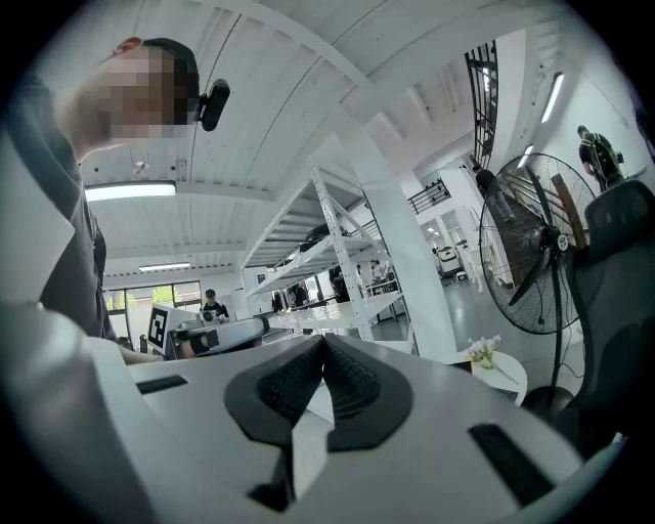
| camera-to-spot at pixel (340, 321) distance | 2.5 feet |
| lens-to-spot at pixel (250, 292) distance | 6.2 feet |
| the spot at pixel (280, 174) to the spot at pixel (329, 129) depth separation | 2.1 feet |
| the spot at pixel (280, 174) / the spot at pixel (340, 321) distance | 6.7 feet |
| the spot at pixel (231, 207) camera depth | 7.4 feet |
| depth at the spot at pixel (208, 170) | 4.7 feet |
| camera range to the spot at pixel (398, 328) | 7.8 feet |
